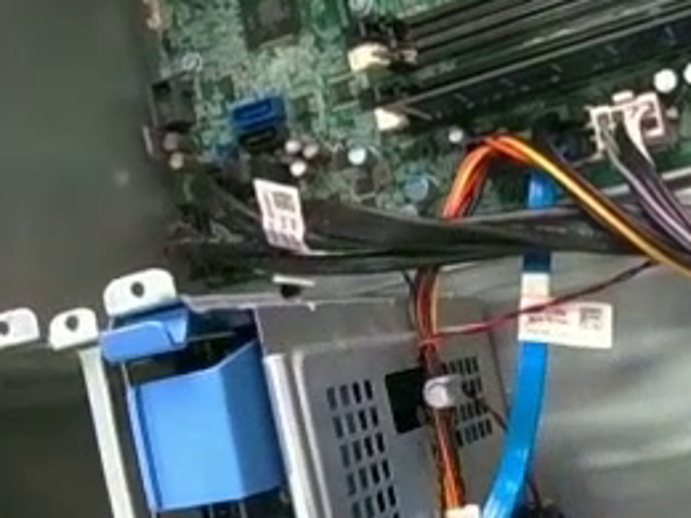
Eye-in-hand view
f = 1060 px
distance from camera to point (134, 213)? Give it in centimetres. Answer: 34.9 centimetres.
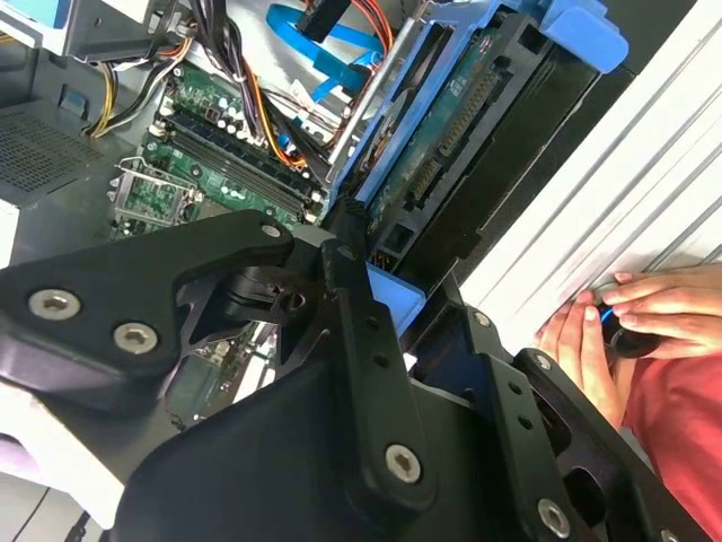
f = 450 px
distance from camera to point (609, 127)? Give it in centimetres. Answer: 38.2 centimetres.
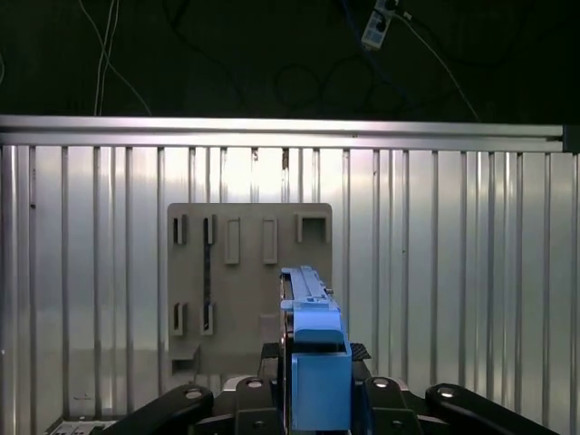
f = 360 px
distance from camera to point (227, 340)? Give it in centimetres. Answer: 45.5 centimetres.
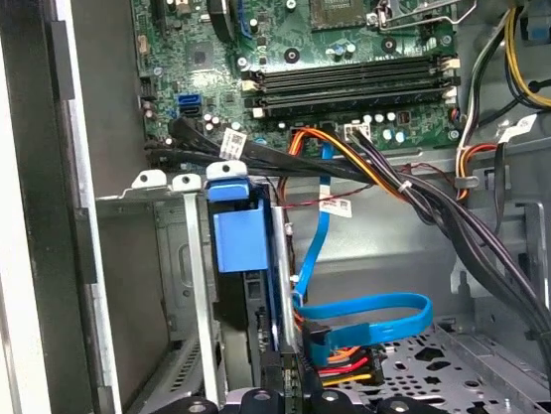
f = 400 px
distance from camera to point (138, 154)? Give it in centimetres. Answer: 27.9 centimetres.
